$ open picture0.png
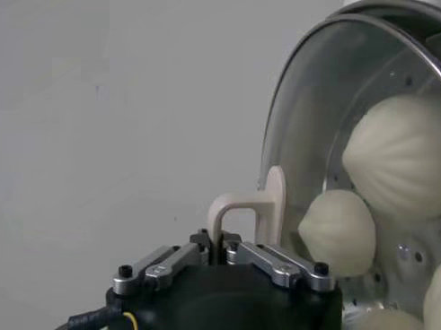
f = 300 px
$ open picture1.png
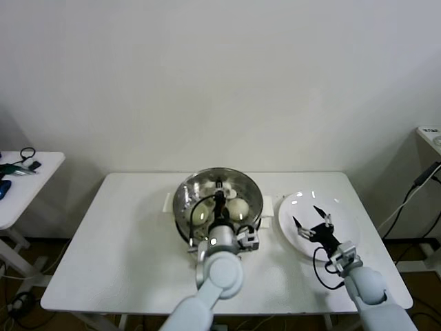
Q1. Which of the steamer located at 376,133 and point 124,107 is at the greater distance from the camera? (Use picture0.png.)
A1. Point 124,107.

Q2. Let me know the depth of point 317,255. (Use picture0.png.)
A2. 10.4 in.

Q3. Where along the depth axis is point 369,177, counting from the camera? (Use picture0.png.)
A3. 7.5 in.

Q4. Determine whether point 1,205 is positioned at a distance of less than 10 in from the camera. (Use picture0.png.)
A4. No.

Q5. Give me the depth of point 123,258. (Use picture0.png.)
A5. 21.0 in.

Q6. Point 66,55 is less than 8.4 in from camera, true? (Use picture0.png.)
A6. No.

